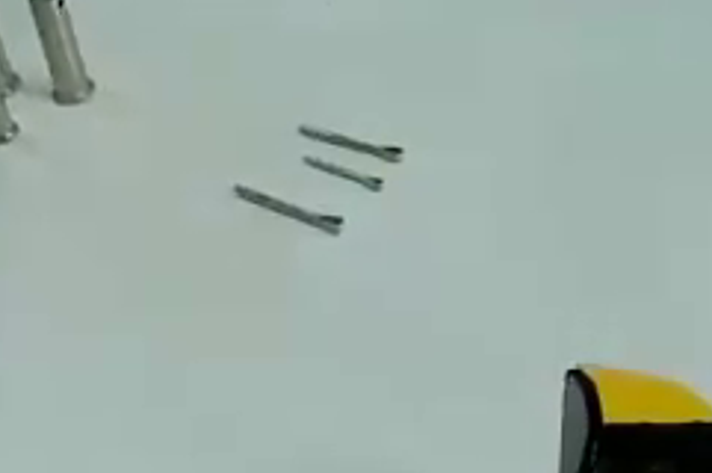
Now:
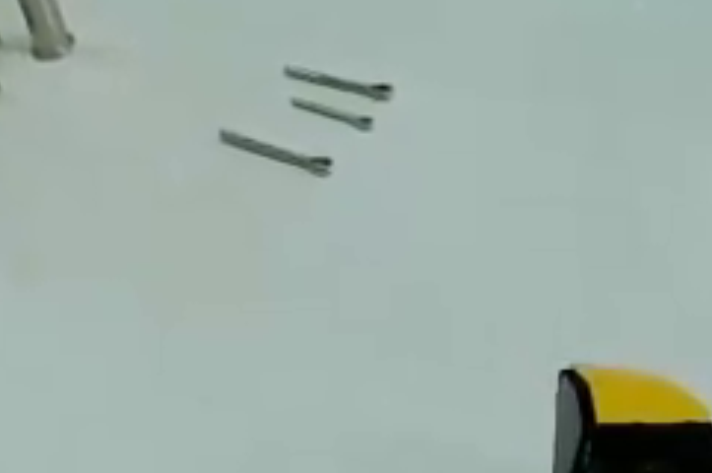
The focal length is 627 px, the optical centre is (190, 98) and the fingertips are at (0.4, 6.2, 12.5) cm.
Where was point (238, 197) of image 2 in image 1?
[250, 250]
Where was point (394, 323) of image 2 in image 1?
[400, 374]
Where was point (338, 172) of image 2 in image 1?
[348, 231]
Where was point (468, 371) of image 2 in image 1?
[471, 417]
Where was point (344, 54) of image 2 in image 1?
[355, 110]
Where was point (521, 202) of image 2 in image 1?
[525, 260]
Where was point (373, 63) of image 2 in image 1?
[385, 121]
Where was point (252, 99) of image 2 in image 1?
[267, 155]
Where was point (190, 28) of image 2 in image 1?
[208, 80]
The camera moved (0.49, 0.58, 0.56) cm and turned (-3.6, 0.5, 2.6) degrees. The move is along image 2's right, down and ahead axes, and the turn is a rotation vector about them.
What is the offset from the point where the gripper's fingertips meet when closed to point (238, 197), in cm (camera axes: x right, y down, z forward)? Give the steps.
In image 1: (250, 250)
Lens distortion: small
Corrected for the turn = (250, 250) rotated by (3.6, -0.5, -2.6) degrees = (250, 206)
Disparity in x = 250 − 238 = 12 px
Pixels from centre = 250 − 190 = 60 px
Depth = (focal length × move right − pixels from centre × move ahead) / disparity = (627 × 0.49 − 60 × 0.56) / 12 = (307.23 − 33.6) / 12 = 273.63 / 12 = 22.8 cm
Right of the camera = (x − centre x) × depth / focal length = (238 − 190) × 22.8 / 627 = 1.7 cm
Down from the camera = (y − centre y) × depth / focal length = (197 − 98) × 22.8 / 627 = 3.6 cm
From the fingertips = (right, down, depth) − fingertips = (1.7, 3.6, 22.8) − (0.4, 6.2, 12.5) = (1.3, -2.6, 10.3) cm
Between the fingers? no
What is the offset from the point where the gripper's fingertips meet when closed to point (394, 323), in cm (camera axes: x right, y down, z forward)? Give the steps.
In image 1: (400, 374)
Lens distortion: too large to triangulate
Depth ≈ 17.6 cm
Right of the camera ≈ 6.2 cm
Down from the camera ≈ 6.9 cm
From the fingertips = (right, down, depth) − fingertips = (6.2, 6.9, 17.6) − (0.4, 6.2, 12.5) = (5.8, 0.7, 5.1) cm
Between the fingers? no
